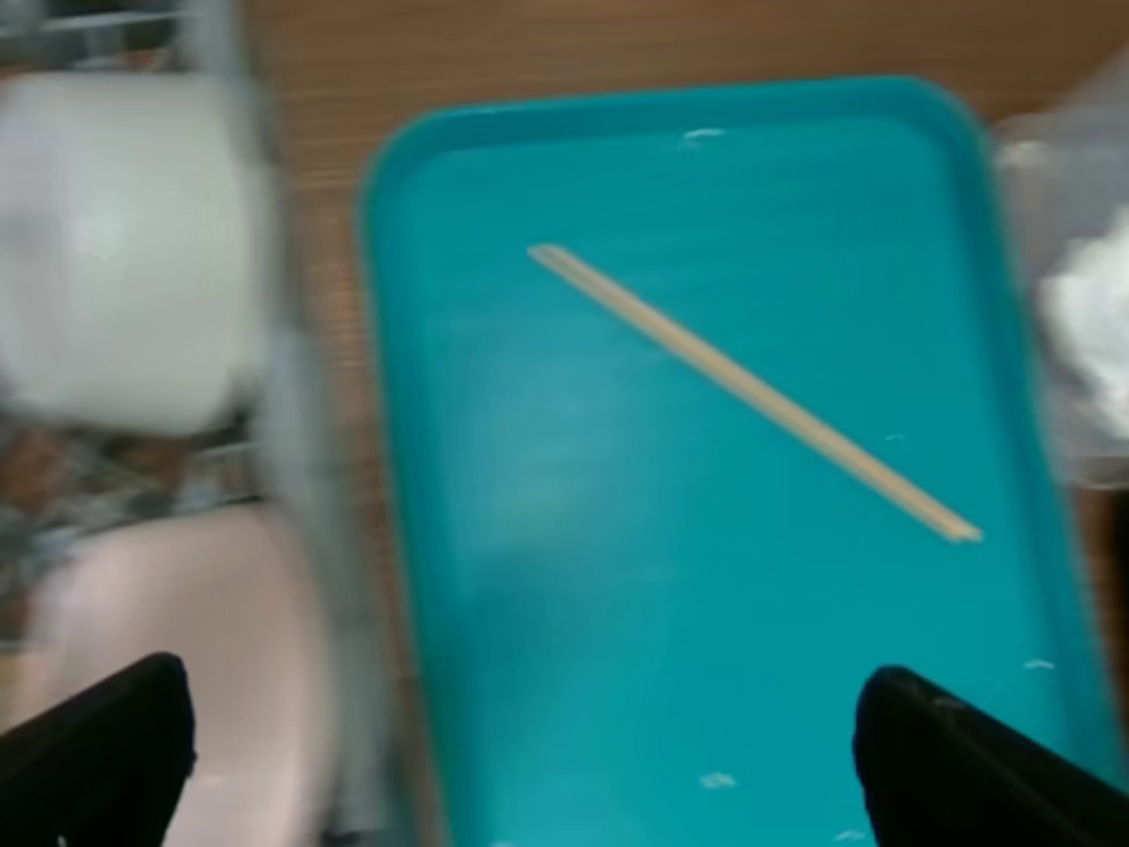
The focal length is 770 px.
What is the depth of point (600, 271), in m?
0.35
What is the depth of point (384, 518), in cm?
32.2
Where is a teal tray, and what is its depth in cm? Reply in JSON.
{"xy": [671, 584], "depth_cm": 33.8}
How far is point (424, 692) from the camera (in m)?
0.31
